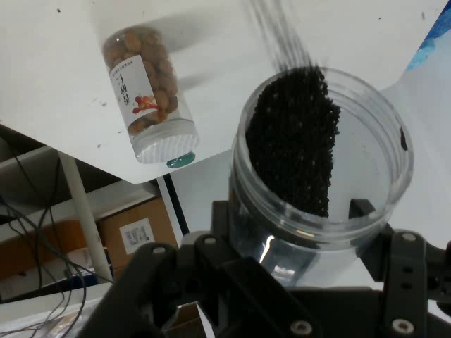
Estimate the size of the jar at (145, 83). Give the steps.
True span: about 13.4 cm
Edges: (127, 28), (171, 159)
Apparent span = sqrt((171 - 127)^2 + (159 - 28)^2) = 138 px
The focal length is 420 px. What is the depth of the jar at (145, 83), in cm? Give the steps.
Depth = focal length * true span / apparent span = 420 * 13.4 / 138 = 40.8 cm
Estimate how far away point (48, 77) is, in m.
0.443
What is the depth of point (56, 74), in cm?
44.6
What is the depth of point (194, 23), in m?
0.444
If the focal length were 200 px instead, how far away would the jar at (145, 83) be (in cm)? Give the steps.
Depth = focal length * true span / apparent span = 200 * 13.4 / 138 = 19.4 cm
